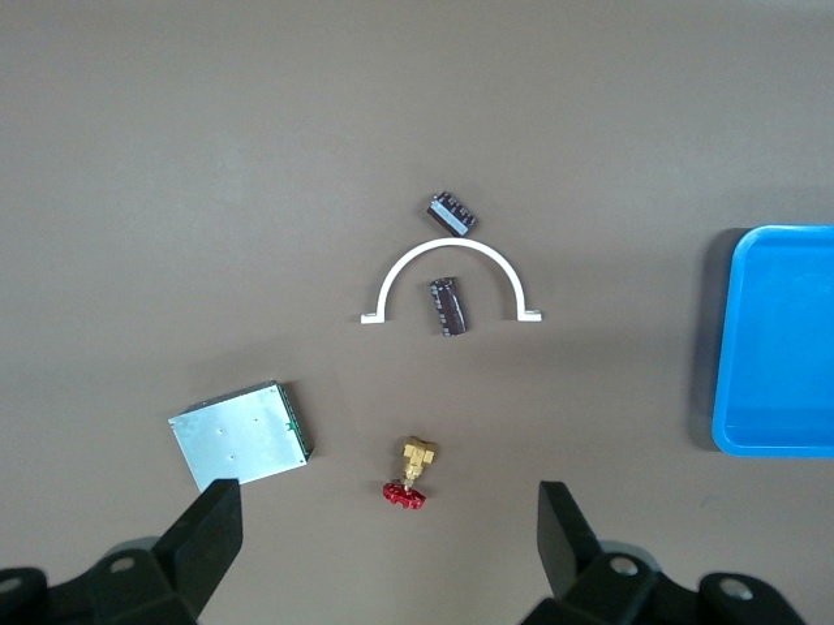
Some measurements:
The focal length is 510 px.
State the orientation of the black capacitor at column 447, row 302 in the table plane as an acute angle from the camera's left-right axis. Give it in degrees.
74°
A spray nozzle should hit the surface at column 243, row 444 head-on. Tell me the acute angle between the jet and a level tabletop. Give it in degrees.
89°
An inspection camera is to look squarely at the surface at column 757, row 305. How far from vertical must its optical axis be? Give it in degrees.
1°
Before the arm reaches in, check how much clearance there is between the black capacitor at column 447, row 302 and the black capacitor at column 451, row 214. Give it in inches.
1.8 in
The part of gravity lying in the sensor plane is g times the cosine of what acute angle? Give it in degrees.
81°
